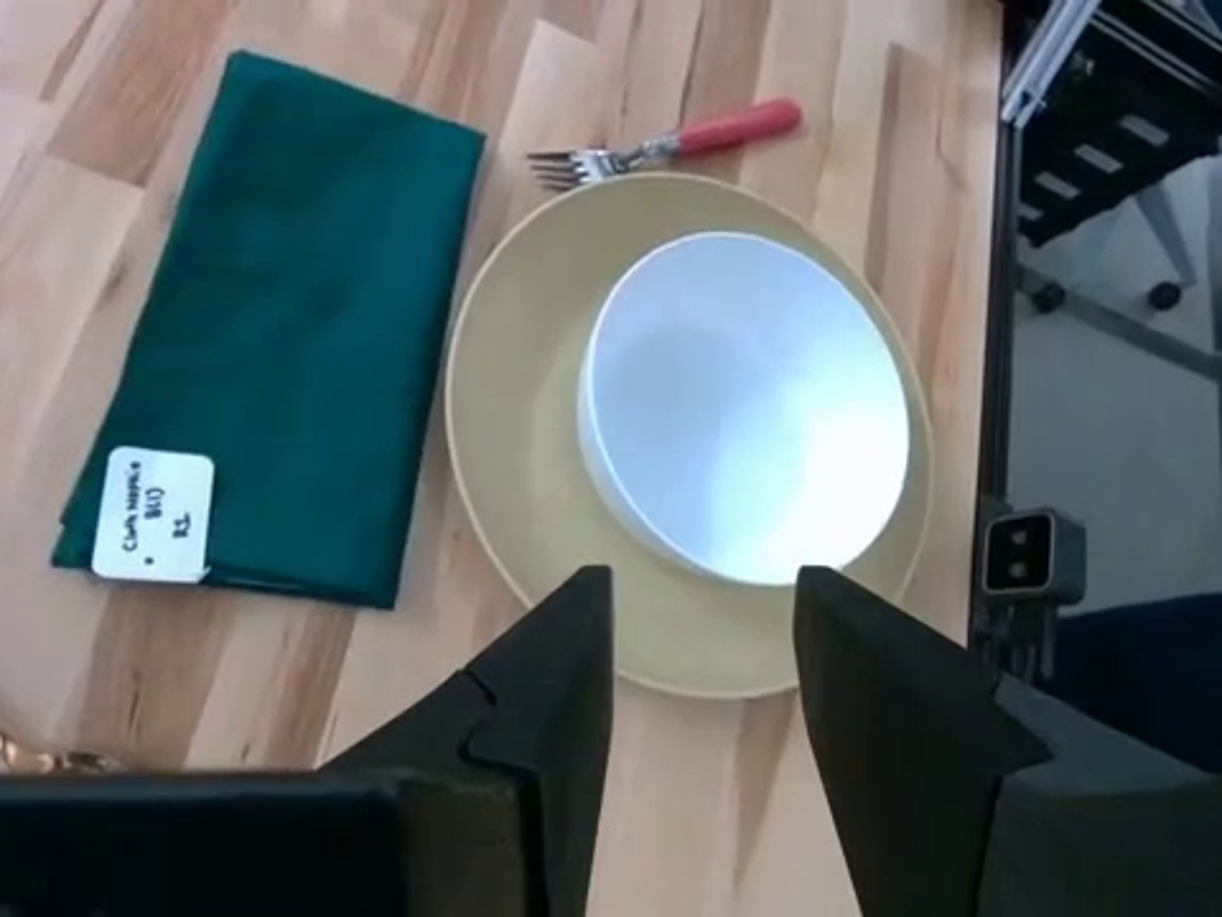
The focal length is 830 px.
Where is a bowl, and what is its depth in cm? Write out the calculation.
Location: (744, 416)
Edge pixels: (694, 567), (798, 253)
Span in pixels = √((798 - 694)² + (567 - 253)²) = 331 px
True span ≈ 15.6 cm
Distance = focal length × true span / span in pixels = 830 × 15.6 / 331 = 39.1 cm
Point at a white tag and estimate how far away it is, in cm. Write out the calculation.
Location: (161, 482)
Edge pixels: (147, 579), (162, 453)
Span in pixels = √((162 - 147)² + (579 - 453)²) = 127 px
True span ≈ 4.9 cm
Distance = focal length × true span / span in pixels = 830 × 4.9 / 127 = 32.0 cm
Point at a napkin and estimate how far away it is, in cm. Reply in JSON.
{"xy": [291, 329], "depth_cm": 34.7}
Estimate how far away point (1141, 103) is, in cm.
66.1
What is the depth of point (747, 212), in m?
0.425
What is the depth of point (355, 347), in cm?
35.4
